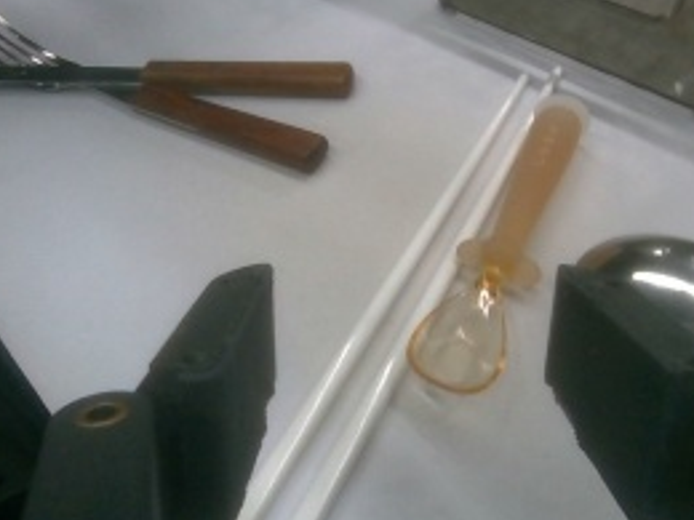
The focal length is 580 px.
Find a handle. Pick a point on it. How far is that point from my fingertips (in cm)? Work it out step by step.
Where the fingertips would meet: at (405, 301), depth ≈ 11.2 cm
Handle: at (225, 78), depth ≈ 25.9 cm
Ahead = object depth − fingertip depth = 25.9 − 11.2 = 14.7 cm
Right of the fingertips ≈ -6.9 cm
Down from the fingertips ≈ -9.1 cm
Straight-line distance = √(ahead² + right² + down²) = √(14.7² + (-6.9)² + (-9.1)²) = 18.6 cm
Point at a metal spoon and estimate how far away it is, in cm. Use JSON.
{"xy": [684, 273], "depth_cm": 17.9}
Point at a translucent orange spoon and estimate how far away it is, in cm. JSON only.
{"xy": [457, 348], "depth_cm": 17.3}
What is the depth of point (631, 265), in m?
0.186
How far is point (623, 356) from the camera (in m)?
0.080
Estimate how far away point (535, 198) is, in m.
0.195
